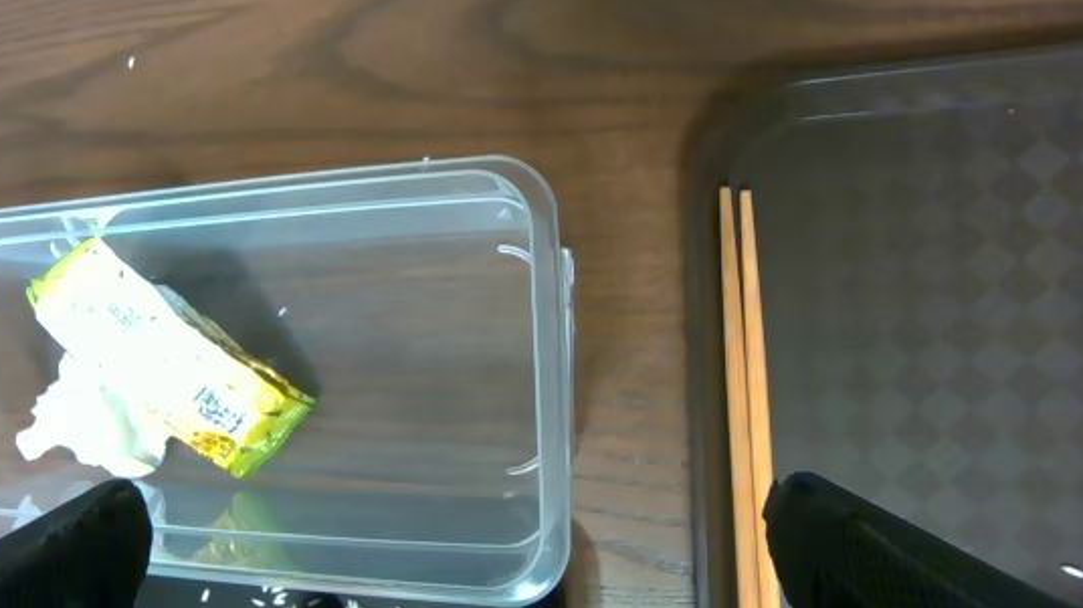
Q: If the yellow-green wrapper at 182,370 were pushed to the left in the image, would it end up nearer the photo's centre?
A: no
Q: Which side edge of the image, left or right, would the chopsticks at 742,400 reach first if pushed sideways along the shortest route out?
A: right
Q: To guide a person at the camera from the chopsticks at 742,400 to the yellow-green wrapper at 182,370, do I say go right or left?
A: left
